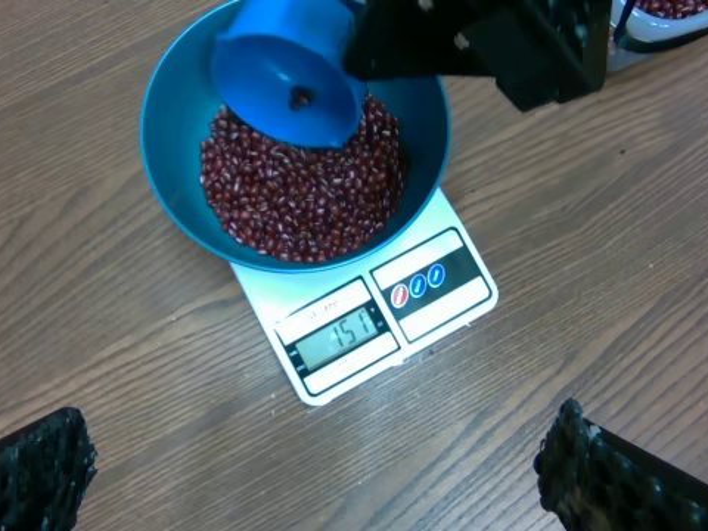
the point at [65, 44] observed depth: 37.2cm.
depth to the point at [450, 244]: 33.5cm.
the point at [300, 421] to the point at [522, 71] depth separation: 16.7cm.
the point at [381, 37] z-depth: 20.6cm.
